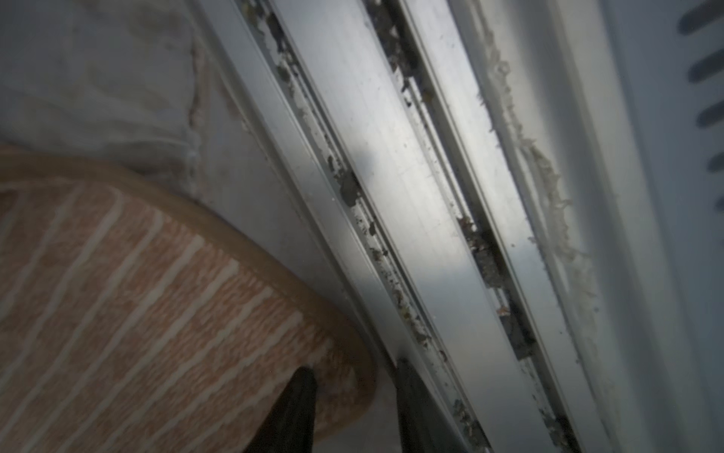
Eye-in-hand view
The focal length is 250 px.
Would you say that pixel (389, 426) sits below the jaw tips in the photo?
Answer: yes
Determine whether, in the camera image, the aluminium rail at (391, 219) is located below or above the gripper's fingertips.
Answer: above
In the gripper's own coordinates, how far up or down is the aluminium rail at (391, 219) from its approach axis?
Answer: 5.5 centimetres up
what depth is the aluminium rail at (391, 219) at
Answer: 7.9 centimetres
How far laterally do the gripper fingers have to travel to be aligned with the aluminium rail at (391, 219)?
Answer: 1.0 centimetres right
